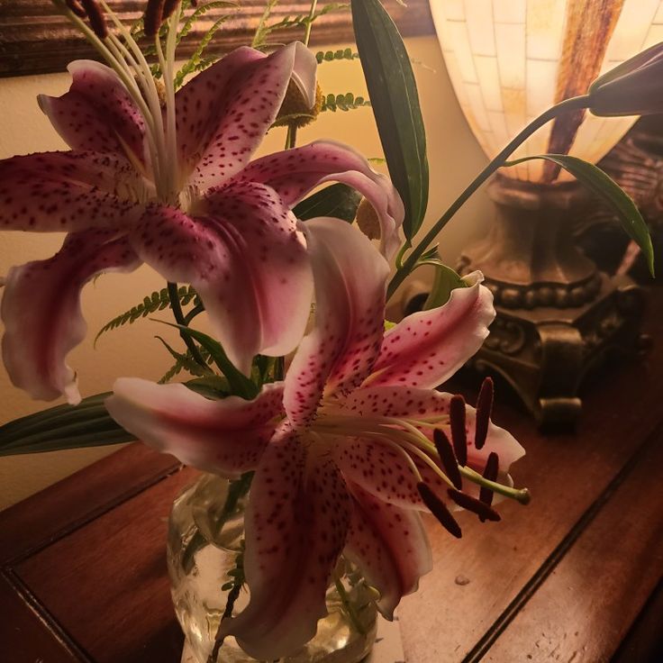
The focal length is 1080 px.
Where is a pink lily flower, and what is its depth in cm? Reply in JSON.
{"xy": [340, 442], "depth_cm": 45.9}
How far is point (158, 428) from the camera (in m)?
0.39
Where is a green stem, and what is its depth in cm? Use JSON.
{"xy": [478, 183], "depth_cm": 46.0}
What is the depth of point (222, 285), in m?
0.39
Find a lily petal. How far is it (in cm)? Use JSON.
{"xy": [290, 548], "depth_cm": 41.7}
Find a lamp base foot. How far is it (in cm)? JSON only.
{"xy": [562, 347], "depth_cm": 80.7}
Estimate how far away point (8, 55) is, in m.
0.59
